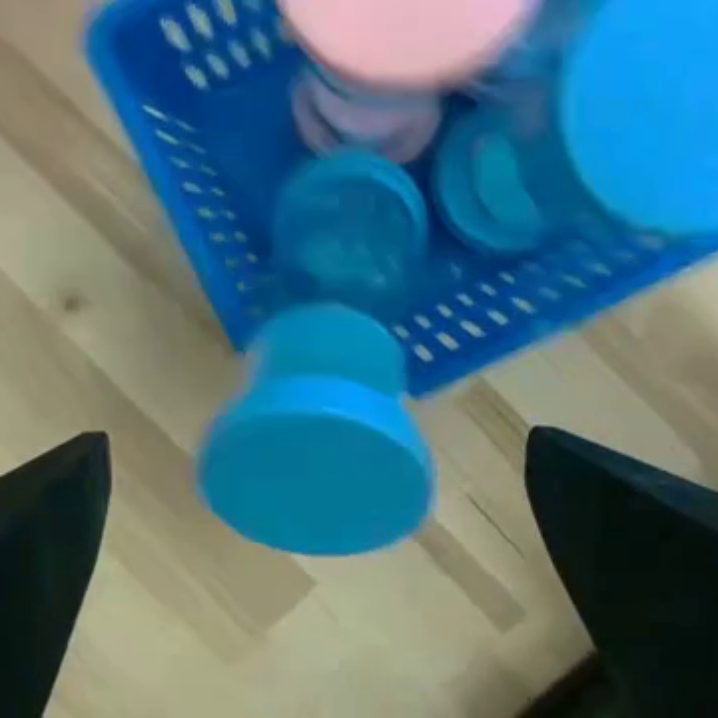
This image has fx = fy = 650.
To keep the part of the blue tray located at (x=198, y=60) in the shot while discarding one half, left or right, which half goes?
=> Right
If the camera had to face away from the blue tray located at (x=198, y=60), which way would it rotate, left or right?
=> Right
